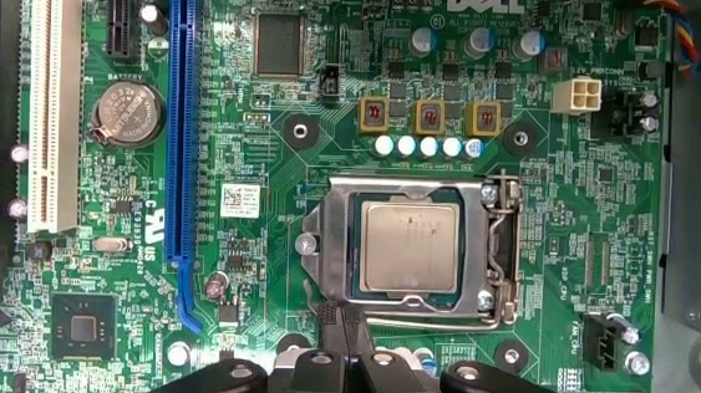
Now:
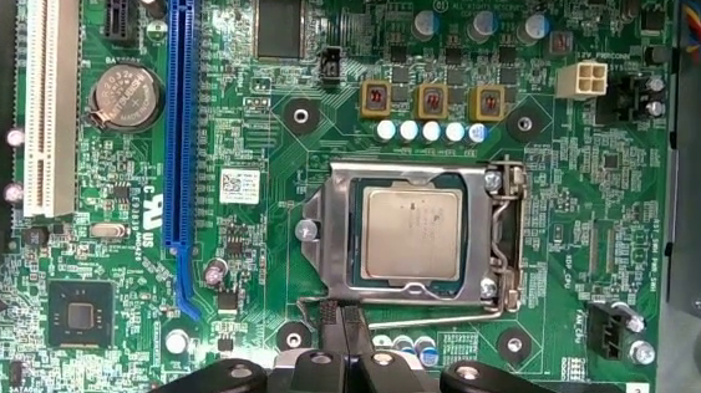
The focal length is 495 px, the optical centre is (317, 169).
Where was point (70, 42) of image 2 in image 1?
[73, 60]
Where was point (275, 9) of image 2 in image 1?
[275, 26]
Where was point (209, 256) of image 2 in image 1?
[210, 270]
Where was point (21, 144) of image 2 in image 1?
[25, 161]
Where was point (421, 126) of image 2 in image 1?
[419, 141]
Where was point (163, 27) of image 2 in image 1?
[164, 45]
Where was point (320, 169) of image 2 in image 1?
[319, 184]
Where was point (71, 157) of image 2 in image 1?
[74, 172]
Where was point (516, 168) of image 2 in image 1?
[512, 182]
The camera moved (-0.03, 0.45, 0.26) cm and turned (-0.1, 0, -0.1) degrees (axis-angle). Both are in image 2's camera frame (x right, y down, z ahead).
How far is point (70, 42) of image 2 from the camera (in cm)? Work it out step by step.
Same point in image 1: (73, 60)
Lens distortion: small
Without the rotation = (73, 60) rotated by (0.1, 0, 0.1) degrees = (73, 59)
Parallax in y = 59 - 42 = 17 px
Pixels from centre = 59 - 169 = -110 px
Depth = (focal length * move down - pixels from centre * move ahead) / parallax = (495 * 0.45 - (-110) * 0.26) / 17 = (222.75 - (-28.6)) / 17 = 251.35 / 17 = 14.8 cm
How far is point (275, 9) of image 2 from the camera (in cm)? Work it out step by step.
Same point in image 1: (275, 26)
Lens distortion: small
Without the rotation = (275, 26) rotated by (0.1, 0, 0.1) degrees = (275, 25)
Parallax in y = 25 - 9 = 16 px
Pixels from centre = 25 - 169 = -144 px
Depth = (focal length * move down - pixels from centre * move ahead) / parallax = (495 * 0.45 - (-144) * 0.26) / 16 = (222.75 - (-37.44)) / 16 = 260.19 / 16 = 16.3 cm
